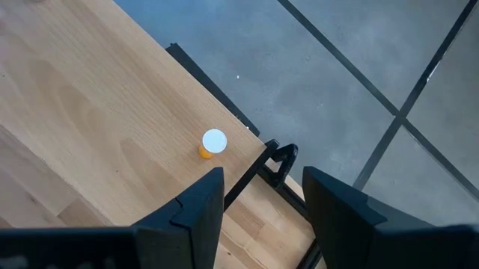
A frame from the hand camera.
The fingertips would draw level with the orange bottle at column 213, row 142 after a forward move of 0.14 m.
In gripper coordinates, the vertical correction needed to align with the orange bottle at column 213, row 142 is 0.04 m down.
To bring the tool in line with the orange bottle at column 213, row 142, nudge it left.
